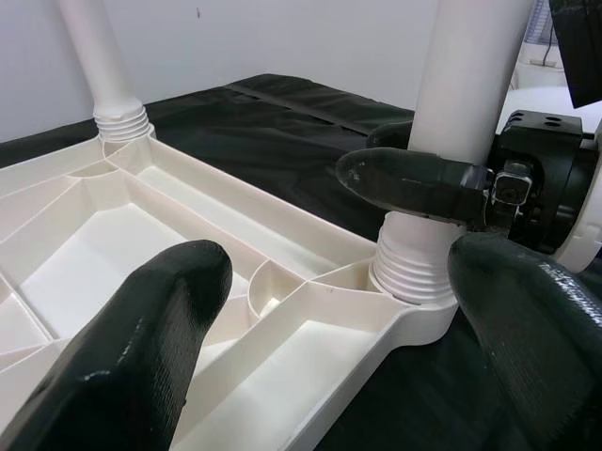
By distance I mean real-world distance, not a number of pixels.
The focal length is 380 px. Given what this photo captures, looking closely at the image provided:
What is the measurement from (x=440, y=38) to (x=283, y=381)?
0.18 metres

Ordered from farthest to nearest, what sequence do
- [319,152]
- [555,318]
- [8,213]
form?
[319,152]
[8,213]
[555,318]

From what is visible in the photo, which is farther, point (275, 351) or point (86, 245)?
point (86, 245)

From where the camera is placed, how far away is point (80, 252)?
28.6 cm

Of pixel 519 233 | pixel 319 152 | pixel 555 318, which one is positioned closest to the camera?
pixel 555 318

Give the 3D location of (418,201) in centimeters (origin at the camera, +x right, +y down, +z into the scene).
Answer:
(4.5, -0.9, 15.0)

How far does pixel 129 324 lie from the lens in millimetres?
61

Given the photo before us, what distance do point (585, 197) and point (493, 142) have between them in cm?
4.3

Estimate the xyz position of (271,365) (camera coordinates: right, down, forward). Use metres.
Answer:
(-0.018, 0.076, 0.205)

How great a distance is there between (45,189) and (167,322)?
0.30 m

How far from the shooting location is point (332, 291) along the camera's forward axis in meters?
0.22

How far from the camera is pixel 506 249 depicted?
0.08 meters

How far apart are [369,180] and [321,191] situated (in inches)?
8.55

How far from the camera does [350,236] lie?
0.25m

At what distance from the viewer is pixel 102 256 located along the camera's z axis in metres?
0.28

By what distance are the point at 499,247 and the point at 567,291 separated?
0.066 ft

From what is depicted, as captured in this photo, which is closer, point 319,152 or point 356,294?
point 356,294

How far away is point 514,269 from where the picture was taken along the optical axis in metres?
0.07

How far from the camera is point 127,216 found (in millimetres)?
328

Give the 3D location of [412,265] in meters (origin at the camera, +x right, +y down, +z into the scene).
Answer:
(0.058, 0.022, 0.204)

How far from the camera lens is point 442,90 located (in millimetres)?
160

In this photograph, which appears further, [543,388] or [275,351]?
[275,351]

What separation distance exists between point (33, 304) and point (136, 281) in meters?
0.22
